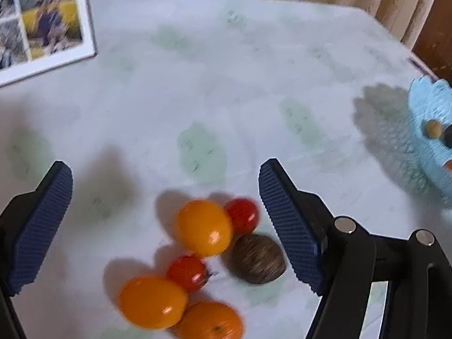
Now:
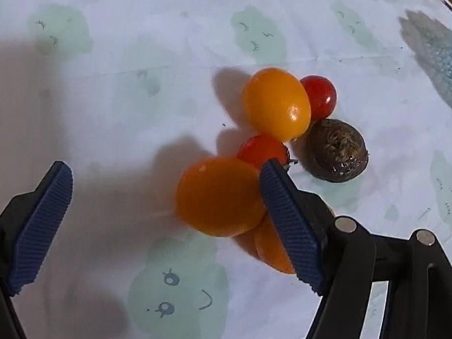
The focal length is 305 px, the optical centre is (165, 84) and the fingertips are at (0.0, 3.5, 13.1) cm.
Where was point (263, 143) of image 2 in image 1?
[188, 263]
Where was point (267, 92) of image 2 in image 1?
[193, 221]
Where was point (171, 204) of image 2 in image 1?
[117, 304]
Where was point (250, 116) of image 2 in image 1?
[181, 237]
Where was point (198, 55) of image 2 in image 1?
[143, 179]
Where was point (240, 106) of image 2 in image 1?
[174, 227]
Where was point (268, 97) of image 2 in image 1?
[193, 225]
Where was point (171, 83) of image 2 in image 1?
[120, 207]
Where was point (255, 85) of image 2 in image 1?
[185, 213]
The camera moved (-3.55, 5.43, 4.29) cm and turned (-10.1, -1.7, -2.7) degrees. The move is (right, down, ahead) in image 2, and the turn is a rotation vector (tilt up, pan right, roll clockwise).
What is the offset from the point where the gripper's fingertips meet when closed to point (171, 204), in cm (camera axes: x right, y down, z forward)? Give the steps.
In image 1: (117, 304)
Lens distortion: too large to triangulate
Estimated depth ≈ 14.1 cm
Right of the camera ≈ 0.3 cm
Down from the camera ≈ 5.9 cm
Offset = (right, down, depth) − fingertips = (0.3, 5.9, 14.1) − (0.0, 3.5, 13.1) = (0.3, 2.4, 1.0) cm
Between the fingers? no
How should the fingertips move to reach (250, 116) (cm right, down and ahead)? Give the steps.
In image 1: (181, 237)
Lens distortion: large, but it has little effect on this depth
Corrected for the turn = (181, 237) rotated by (10.1, 1.7, 2.7) degrees = (183, 176)
Parallax in x = 183 − 250 = -67 px
Pixels from centre = 183 − 165 = 18 px
Depth = (focal length × move right − pixels from centre × move ahead) / parallax = (305 × (-3.55) − 18 × 4.29) / (-67) = (-1082.75 − 77.22) / (-67) = -1159.97 / (-67) = 17.3 cm
Right of the camera ≈ 5.0 cm
Down from the camera ≈ 1.9 cm
Offset = (right, down, depth) − fingertips = (5.0, 1.9, 17.3) − (0.0, 3.5, 13.1) = (5.0, -1.6, 4.2) cm
Between the fingers? no
